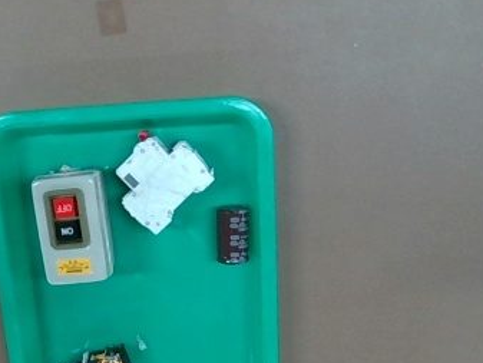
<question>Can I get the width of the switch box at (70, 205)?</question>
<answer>2.5in.</answer>
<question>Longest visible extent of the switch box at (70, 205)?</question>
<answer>3.9in.</answer>
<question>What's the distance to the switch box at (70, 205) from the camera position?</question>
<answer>18.9in.</answer>
